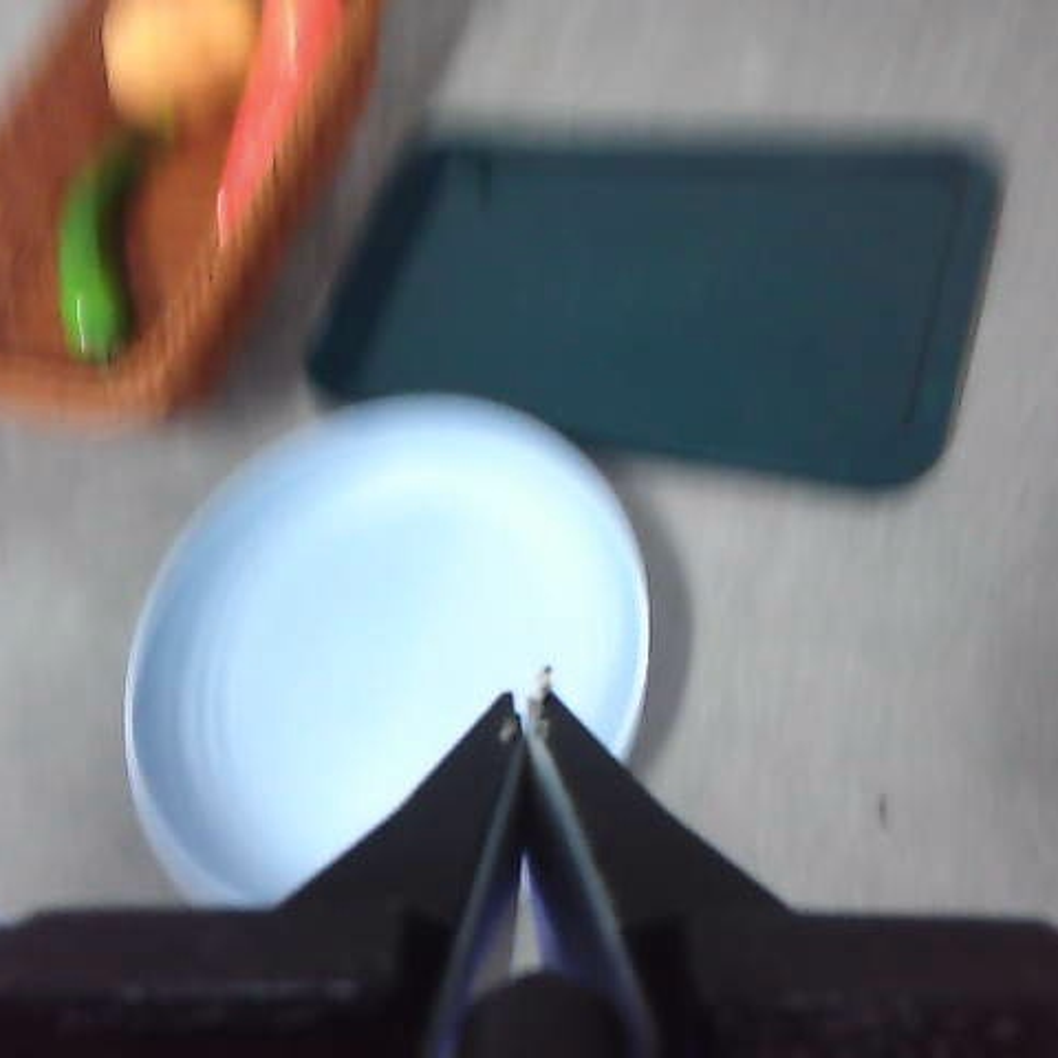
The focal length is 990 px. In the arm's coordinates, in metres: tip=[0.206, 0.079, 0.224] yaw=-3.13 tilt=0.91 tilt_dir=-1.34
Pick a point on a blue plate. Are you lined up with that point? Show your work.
Blue plate: at (355, 618)
Going straight down, the gripper lands at: (708, 957)
Error right in the image: about -0.128 m
Error up in the image: about 0.124 m
Image right, in the arm's axes = (cos(yaw), sin(yaw)) = (cos(-3.13), sin(-3.13)) = (-1.000, -0.012)
Image up, in the arm's axes = (-sin(yaw), cos(yaw)) = (0.012, -1.000)
Move = error right * image right + error up * image up = -0.128 * (-1.000, -0.012) + 0.124 * (0.012, -1.000) = (0.129, -0.122) m
New position = tip + move = (0.206, 0.079) + (0.129, -0.122) = (0.335, -0.043) m
Distance to move = sqrt(0.129^2 + (-0.122)^2) = 0.178 m
Lined up (within 0.02 m)? 0.178 >= 0.02, so no
